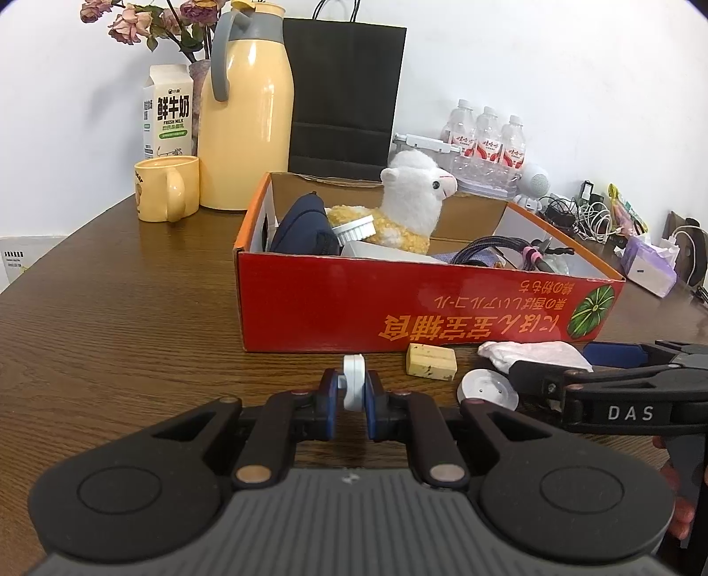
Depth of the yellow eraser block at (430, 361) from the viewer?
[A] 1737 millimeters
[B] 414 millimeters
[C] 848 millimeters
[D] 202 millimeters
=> D
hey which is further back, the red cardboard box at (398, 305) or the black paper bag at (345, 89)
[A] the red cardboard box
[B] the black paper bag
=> B
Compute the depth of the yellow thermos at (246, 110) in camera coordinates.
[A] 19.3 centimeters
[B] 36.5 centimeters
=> B
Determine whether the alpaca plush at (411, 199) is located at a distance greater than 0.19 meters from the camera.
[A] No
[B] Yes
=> B
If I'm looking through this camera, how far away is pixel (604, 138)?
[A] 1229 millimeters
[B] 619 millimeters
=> B
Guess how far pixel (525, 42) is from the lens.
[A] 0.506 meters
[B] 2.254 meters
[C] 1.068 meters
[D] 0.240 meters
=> A
